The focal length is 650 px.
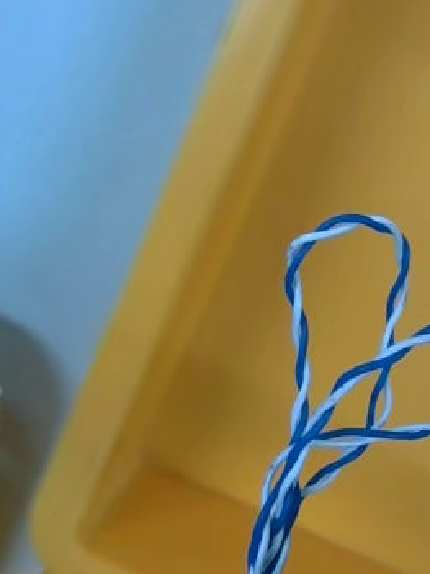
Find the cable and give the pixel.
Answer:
(409,344)

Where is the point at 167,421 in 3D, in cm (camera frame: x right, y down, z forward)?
(-2.0, 5.7, 27.7)

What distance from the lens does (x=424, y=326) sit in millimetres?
251

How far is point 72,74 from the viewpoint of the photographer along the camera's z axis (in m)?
0.258

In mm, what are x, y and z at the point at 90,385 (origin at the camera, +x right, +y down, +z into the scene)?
(-39, 31, 205)

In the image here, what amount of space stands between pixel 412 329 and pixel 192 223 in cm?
11.0

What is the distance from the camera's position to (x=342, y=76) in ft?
0.783

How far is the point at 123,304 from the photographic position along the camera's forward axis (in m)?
0.198

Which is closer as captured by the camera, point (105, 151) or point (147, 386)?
point (147, 386)

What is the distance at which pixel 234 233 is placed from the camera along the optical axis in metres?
0.254

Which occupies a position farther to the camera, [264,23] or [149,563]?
[149,563]

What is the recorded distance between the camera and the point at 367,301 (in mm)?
253

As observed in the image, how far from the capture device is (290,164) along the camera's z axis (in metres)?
0.248

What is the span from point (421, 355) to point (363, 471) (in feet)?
0.184

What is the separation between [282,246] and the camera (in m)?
0.255

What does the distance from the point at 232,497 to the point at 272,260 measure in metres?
0.106

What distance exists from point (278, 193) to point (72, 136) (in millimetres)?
85

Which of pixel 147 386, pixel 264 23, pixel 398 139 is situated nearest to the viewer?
pixel 264 23
